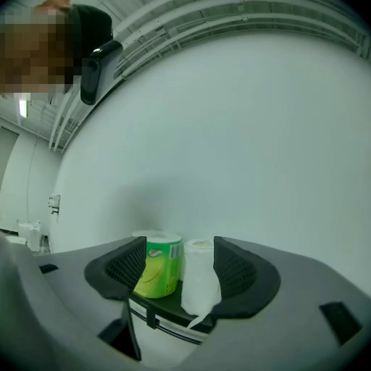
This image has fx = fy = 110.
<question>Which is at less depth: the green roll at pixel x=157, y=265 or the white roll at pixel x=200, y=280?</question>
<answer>green roll</answer>
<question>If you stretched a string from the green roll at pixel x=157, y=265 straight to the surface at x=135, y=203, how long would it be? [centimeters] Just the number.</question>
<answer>19.3</answer>
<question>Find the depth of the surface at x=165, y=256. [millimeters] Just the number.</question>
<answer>148</answer>
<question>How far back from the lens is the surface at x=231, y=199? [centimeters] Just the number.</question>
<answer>19.6</answer>
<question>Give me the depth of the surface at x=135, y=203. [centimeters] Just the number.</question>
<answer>28.9</answer>
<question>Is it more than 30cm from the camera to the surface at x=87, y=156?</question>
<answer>yes</answer>
